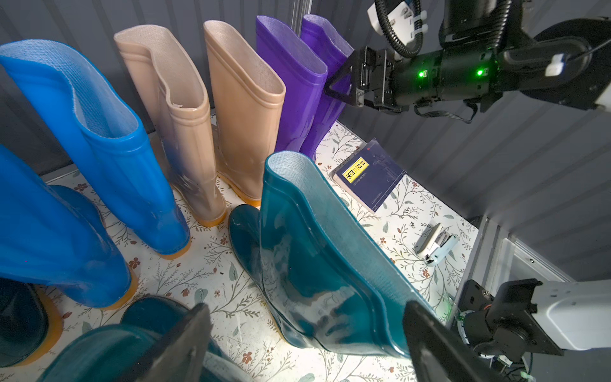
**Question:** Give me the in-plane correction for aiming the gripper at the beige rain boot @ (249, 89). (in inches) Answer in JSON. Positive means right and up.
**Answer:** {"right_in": -2.6, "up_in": 2.9}

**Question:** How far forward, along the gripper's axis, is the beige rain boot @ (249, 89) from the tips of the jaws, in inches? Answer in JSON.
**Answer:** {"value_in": 8.5}

